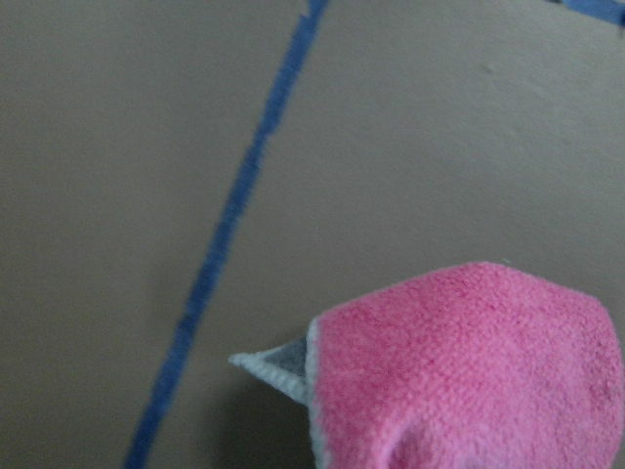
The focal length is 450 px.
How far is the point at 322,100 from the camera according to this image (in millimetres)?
202

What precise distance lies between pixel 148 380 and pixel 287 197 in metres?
0.102

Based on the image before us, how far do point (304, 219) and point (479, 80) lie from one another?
97mm

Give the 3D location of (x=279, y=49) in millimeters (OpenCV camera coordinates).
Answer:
(-15, -83, 205)

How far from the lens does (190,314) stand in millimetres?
201

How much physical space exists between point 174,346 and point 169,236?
4.9cm

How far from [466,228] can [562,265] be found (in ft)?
0.136

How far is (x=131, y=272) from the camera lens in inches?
8.07

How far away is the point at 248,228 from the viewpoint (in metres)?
0.201

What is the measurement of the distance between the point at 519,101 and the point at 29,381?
25.1 centimetres

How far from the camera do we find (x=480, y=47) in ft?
0.646

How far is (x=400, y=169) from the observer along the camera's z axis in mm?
197

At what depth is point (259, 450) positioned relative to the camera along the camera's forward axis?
7.63 inches

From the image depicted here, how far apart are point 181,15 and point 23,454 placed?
0.213 meters

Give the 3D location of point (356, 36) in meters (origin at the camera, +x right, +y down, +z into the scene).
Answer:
(0.019, -0.088, 0.202)

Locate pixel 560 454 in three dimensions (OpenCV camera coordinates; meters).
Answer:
(0.080, 0.072, 0.145)

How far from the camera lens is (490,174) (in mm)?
193

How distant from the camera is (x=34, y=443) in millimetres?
203
